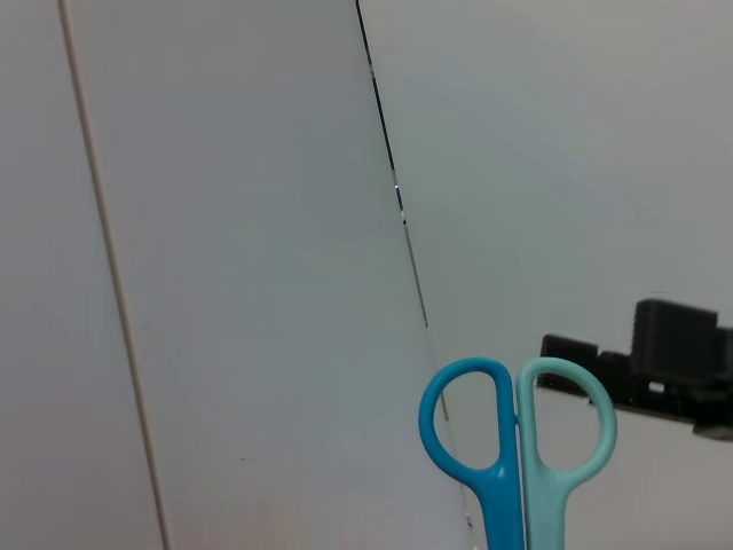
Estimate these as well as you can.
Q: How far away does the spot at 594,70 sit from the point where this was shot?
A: 66.3 cm.
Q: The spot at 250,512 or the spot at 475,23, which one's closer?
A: The spot at 250,512, by the look of it.
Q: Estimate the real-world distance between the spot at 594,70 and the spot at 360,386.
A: They're about 37.0 cm apart.
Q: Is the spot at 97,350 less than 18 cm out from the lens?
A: no
